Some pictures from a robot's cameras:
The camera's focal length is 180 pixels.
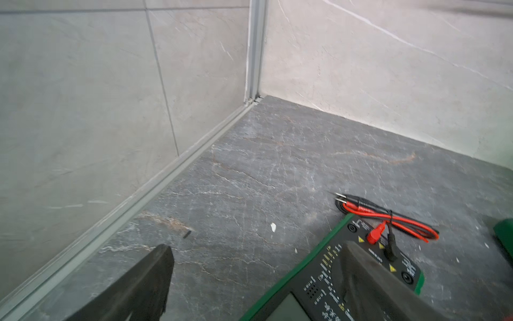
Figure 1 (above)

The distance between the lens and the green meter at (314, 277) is 15.8 cm.
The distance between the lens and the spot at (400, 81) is 37.8 cm.
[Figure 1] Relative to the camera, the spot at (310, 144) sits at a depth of 34.5 cm.
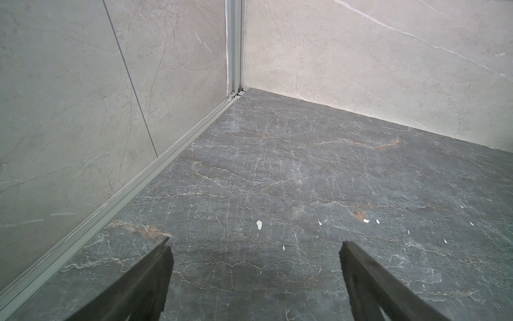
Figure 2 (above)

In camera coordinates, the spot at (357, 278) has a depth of 8.3 cm.
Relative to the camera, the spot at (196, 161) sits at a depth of 26.9 cm.
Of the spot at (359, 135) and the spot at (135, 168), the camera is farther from the spot at (359, 135).
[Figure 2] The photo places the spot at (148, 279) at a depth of 7.5 cm.
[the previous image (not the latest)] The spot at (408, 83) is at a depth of 37.5 cm.
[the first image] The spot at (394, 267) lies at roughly 17.0 cm from the camera.
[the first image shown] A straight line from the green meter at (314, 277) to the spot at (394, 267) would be 8.1 cm long.
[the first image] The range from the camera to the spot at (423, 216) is 24.6 cm.
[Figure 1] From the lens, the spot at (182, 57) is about 28.9 cm away.
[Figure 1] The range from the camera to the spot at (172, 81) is 28.6 cm.
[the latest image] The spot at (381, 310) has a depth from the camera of 7.2 cm.
